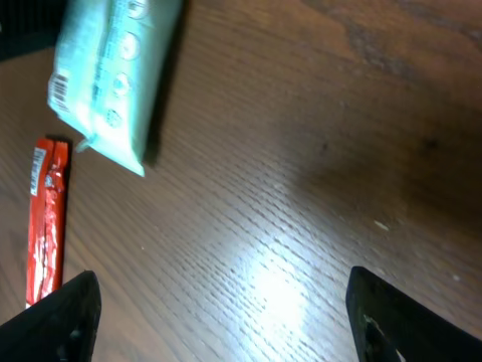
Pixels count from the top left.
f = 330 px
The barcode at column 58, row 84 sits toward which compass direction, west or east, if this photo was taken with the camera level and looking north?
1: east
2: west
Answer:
2
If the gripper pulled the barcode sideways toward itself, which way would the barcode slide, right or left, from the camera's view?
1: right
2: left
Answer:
1
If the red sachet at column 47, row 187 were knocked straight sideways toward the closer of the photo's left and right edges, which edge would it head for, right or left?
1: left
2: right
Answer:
1
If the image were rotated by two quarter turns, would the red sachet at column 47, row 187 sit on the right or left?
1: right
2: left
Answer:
1
